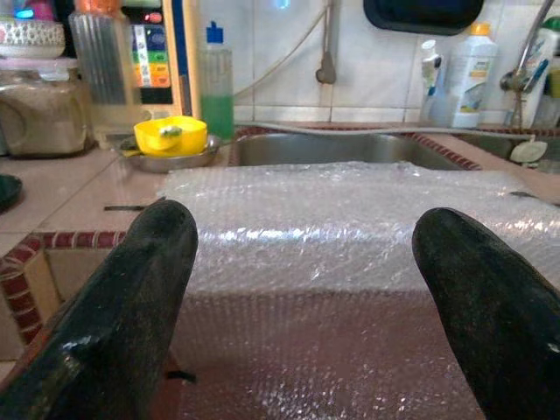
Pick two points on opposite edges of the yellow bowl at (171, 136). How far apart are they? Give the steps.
Real span ≈ 9.7 cm
Endpoints: (137, 140), (205, 133)
Span in pixels = √((205 - 137)² + (140 - 133)²) = 68 px
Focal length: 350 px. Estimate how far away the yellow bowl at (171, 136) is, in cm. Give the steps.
Depth = focal length × real span / span in pixels = 350 × 9.7 / 68 = 49.9 cm
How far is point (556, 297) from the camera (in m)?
0.063
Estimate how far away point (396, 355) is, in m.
0.421
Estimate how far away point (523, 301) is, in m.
0.062
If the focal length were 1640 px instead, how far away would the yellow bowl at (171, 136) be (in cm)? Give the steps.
Depth = focal length × real span / span in pixels = 1640 × 9.7 / 68 = 233.9 cm
